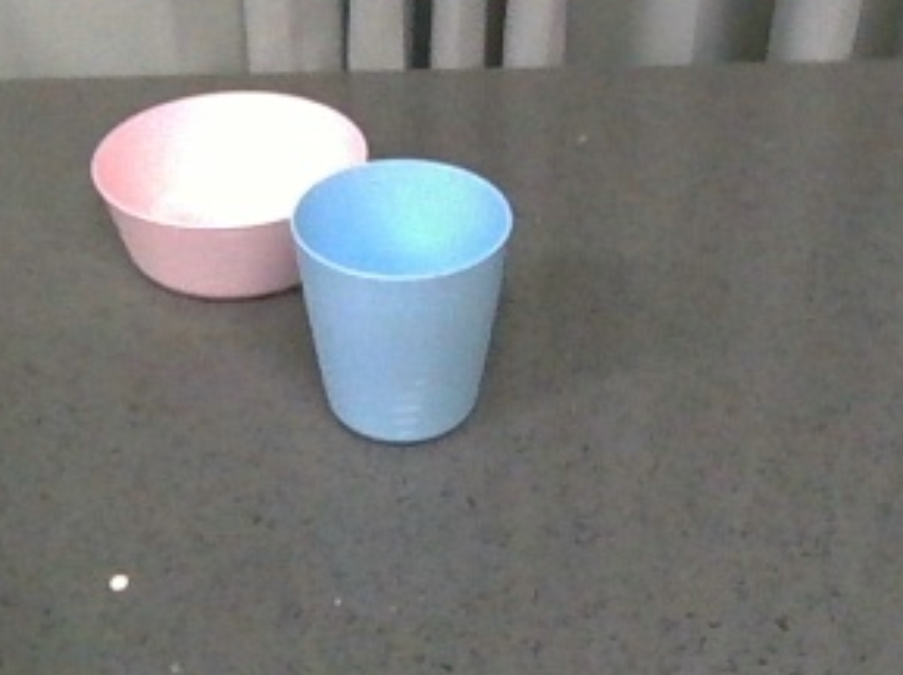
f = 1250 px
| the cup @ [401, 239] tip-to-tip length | 10 centimetres. |
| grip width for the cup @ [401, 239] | 6 centimetres. |
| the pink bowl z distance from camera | 58 centimetres. |
